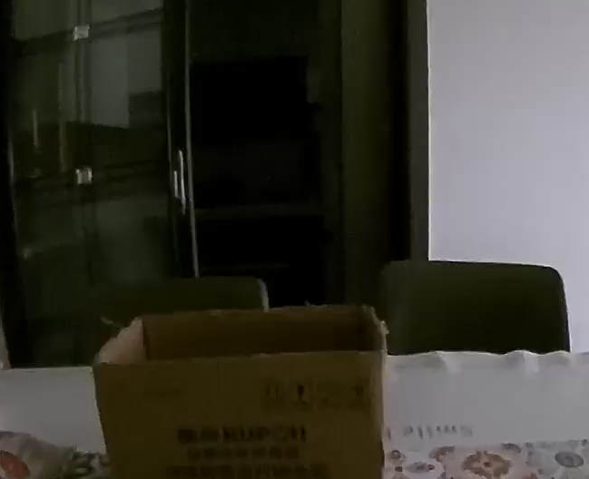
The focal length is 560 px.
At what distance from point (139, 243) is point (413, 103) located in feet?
3.177

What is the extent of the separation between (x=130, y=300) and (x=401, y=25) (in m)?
1.322

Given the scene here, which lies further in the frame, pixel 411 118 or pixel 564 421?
pixel 411 118

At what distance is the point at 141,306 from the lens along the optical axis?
3.114 ft

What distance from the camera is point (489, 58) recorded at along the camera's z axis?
61.25 inches

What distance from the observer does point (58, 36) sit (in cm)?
175.4

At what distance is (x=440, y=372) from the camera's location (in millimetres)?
752

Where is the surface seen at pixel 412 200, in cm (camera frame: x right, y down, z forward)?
(33.9, -11.9, 162.0)

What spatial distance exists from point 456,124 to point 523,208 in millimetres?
324

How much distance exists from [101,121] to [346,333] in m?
1.514

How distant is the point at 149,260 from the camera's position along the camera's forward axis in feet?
6.013

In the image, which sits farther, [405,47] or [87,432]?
[405,47]

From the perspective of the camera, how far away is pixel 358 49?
5.915 feet

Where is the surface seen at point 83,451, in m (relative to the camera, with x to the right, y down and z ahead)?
(-0.250, 0.228, 0.580)

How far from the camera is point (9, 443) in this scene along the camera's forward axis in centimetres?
48.0

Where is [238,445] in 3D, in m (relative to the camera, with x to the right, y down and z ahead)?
(-0.045, 0.157, 0.410)

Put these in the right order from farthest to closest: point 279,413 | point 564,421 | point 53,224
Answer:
point 53,224 → point 564,421 → point 279,413

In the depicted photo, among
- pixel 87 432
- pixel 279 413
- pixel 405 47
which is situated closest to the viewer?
pixel 279 413

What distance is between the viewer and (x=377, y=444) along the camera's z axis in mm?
405

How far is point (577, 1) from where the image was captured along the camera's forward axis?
59.47 inches

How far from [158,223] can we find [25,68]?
77.5 cm

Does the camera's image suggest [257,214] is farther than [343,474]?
Yes

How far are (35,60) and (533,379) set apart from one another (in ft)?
6.042
